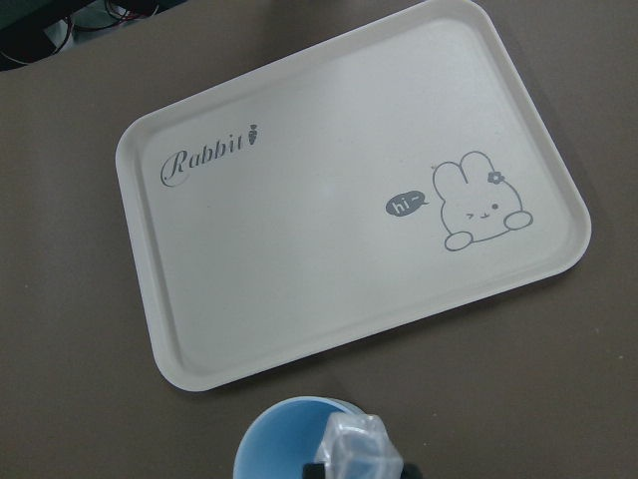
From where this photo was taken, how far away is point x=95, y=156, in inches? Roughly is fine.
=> 16 inches
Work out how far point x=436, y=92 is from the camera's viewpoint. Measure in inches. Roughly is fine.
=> 14 inches
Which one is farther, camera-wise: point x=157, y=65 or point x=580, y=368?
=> point x=157, y=65
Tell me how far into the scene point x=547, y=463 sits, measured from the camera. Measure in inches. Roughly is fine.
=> 11 inches
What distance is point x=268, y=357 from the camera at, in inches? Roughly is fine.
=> 13 inches
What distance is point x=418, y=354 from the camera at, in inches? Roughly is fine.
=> 12 inches
